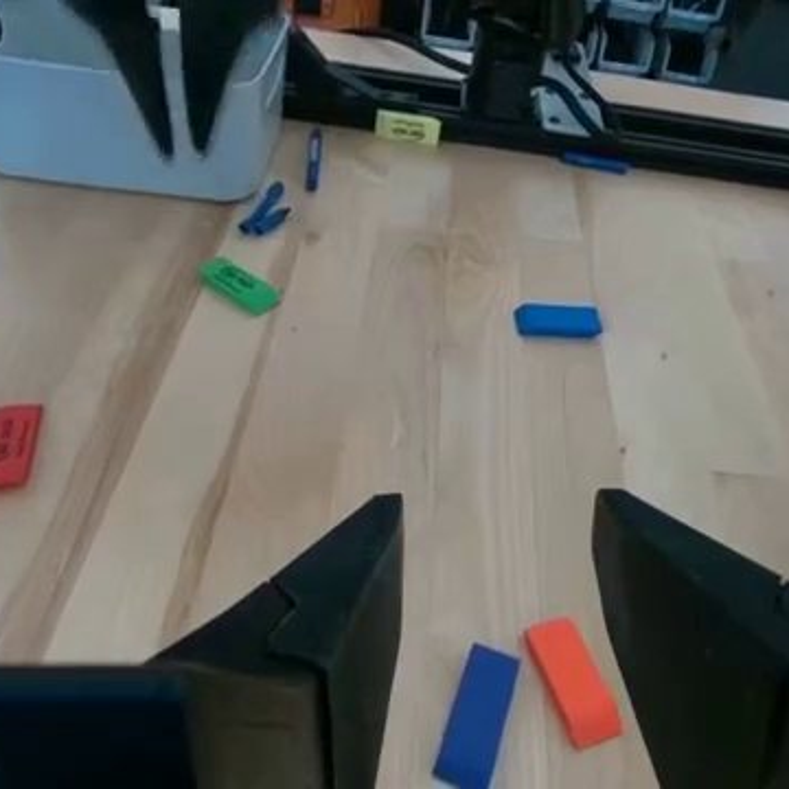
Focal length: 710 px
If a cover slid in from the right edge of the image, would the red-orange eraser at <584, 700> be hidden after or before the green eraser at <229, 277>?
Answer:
before
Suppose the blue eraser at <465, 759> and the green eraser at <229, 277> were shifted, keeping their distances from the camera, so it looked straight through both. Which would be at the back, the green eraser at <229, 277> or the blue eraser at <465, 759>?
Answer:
the green eraser
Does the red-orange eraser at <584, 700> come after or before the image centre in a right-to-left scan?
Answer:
before
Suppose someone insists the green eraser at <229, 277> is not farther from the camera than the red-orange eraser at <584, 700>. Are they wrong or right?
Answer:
wrong
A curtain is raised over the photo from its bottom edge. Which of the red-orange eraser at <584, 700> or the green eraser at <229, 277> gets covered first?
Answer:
the red-orange eraser
